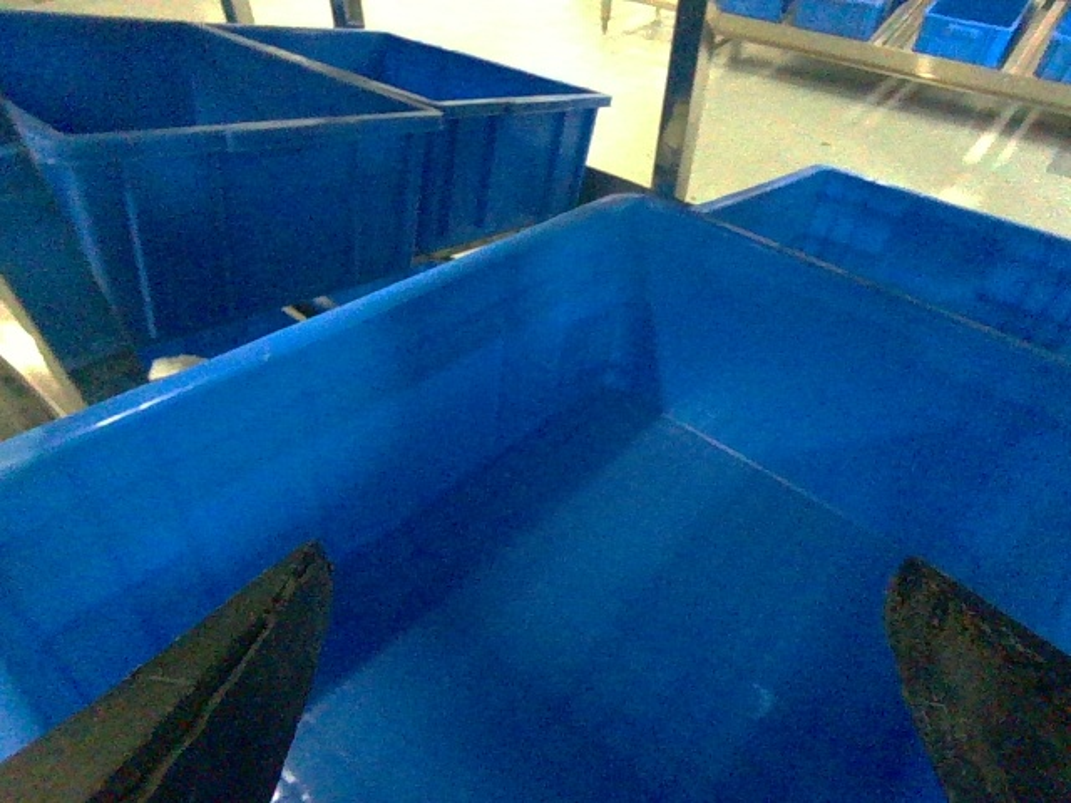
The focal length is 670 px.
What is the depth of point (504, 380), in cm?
43.4
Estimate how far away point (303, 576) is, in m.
0.09
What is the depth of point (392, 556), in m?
0.40
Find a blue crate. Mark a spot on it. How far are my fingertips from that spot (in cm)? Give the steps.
Where the fingertips would meet: at (603, 570), depth ≈ 10.1 cm
Blue crate: at (203, 158), depth ≈ 49.3 cm
Forward = object depth − fingertip depth = 49.3 − 10.1 = 39.2 cm
Right of the fingertips ≈ -26.0 cm
Down from the fingertips ≈ -21.6 cm
Total distance = √(forward² + right² + down²) = √(39.2² + (-26.0)² + (-21.6)²) = 51.8 cm
